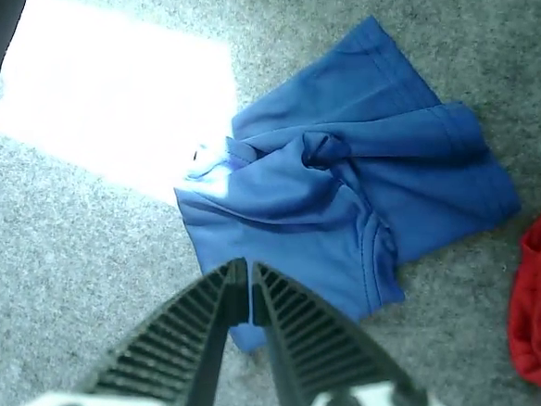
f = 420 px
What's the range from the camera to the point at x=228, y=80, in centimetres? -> Approximately 32.1 centimetres.
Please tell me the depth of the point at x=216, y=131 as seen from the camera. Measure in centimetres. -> 32.0 centimetres, roughly.
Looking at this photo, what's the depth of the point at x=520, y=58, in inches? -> It's 11.0 inches away.
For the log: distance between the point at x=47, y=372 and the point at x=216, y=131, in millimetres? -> It comes to 235 millimetres.
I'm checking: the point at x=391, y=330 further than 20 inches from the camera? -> no
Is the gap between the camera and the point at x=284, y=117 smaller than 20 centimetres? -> no
